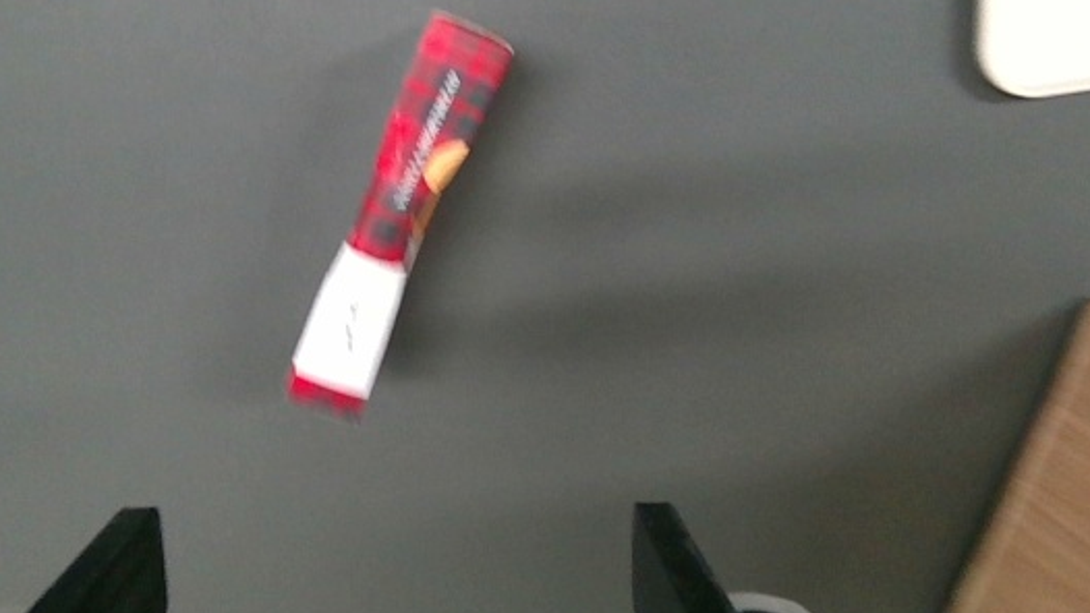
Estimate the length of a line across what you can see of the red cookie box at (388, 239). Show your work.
Real size: about 20.4 cm
Endpoints: (323, 402), (475, 27)
Apparent size = sqrt((475 - 323)^2 + (402 - 27)^2) = 405 px
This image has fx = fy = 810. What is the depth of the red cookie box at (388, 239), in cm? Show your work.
Distance from the camera = focal length * real size / apparent size = 810 * 20.4 / 405 = 40.8 cm
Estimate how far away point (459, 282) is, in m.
0.509
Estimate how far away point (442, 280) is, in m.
0.508
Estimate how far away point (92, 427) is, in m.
0.535
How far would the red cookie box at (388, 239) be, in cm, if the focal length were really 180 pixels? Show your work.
Distance from the camera = focal length * real size / apparent size = 180 * 20.4 / 405 = 9.1 cm
